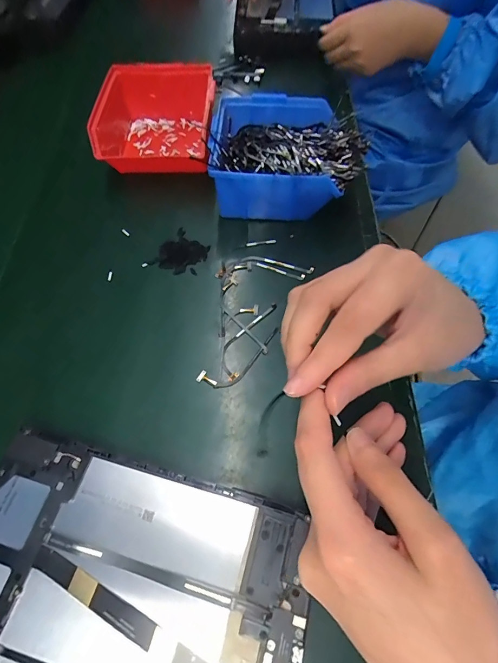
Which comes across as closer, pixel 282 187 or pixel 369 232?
pixel 282 187

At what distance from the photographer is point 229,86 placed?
0.53 m

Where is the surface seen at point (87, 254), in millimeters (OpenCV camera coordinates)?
(-174, -82, 389)

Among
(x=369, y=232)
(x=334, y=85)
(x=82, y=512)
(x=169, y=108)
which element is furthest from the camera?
(x=334, y=85)

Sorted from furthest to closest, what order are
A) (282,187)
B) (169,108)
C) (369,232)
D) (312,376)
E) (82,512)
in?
1. (169,108)
2. (369,232)
3. (282,187)
4. (82,512)
5. (312,376)

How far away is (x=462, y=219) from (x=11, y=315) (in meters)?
1.55

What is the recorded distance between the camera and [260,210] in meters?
0.38

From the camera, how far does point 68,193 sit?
410 millimetres

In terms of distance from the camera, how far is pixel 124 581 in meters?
0.24

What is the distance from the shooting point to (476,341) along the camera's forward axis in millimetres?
200

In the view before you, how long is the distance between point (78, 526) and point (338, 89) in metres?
0.64

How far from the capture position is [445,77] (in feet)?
1.54

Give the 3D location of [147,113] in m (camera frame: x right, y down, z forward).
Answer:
(-0.133, -0.287, 0.475)

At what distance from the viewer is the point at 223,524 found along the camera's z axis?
25.0 cm

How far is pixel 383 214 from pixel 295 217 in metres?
0.53

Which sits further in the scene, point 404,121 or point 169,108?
point 404,121

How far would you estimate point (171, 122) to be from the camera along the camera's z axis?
478 mm

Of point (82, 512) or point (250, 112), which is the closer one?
point (82, 512)

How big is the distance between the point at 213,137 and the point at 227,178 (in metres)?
0.05

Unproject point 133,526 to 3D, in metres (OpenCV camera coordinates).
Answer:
(-0.081, 0.136, 0.252)

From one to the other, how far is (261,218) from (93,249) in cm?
18.4

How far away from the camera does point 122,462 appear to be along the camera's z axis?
0.890 ft

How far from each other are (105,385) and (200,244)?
17.2cm
